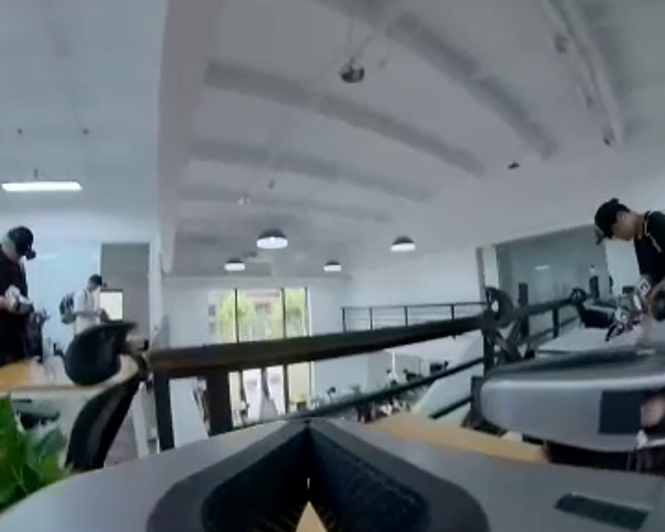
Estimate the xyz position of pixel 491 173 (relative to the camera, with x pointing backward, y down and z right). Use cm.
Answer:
(-577.0, -207.5, 354.3)

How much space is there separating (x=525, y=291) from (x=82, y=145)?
27.228ft

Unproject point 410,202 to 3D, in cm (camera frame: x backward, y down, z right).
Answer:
(-694.8, -158.9, 195.9)

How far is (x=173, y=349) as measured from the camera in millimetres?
617

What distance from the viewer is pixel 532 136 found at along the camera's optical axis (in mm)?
4090

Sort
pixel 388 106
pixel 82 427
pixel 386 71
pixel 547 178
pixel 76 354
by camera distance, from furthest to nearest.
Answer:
1. pixel 547 178
2. pixel 388 106
3. pixel 386 71
4. pixel 76 354
5. pixel 82 427

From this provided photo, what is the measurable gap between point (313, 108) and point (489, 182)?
4375mm

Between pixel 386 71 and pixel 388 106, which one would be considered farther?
pixel 388 106

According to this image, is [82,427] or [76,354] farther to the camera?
[76,354]

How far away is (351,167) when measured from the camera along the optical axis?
5440 millimetres

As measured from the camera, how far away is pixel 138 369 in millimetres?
666

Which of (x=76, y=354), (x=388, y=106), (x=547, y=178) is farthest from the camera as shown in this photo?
(x=547, y=178)

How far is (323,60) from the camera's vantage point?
2863mm

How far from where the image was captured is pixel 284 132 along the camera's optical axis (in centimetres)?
406.5

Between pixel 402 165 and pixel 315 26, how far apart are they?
348.4 cm

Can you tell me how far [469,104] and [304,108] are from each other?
235.9 cm

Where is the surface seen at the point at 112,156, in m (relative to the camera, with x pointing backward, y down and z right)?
(-3.772, -1.931, -3.655)

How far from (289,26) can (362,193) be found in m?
4.190

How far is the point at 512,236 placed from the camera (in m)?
5.452

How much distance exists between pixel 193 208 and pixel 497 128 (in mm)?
6084

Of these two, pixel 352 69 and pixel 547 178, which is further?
pixel 547 178

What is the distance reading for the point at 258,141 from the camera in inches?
166.57

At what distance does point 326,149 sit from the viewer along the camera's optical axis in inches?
184.35
